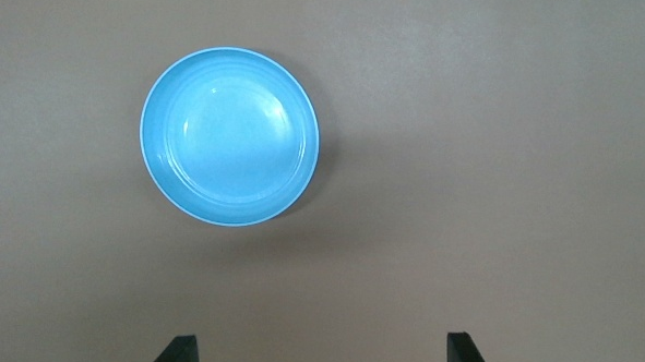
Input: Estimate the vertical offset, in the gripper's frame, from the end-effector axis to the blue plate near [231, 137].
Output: On the wrist cam picture, the blue plate is away from where the fingers aim, vertically, by 77 millimetres up.
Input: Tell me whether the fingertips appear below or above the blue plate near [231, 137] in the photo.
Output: In the photo, the fingertips are below the blue plate near [231, 137].
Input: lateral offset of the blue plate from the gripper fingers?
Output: The horizontal offset in the image from the tool tip to the blue plate is 123 millimetres to the left.
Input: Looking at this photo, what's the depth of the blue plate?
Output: The distance between the lens and the blue plate is 483 millimetres.
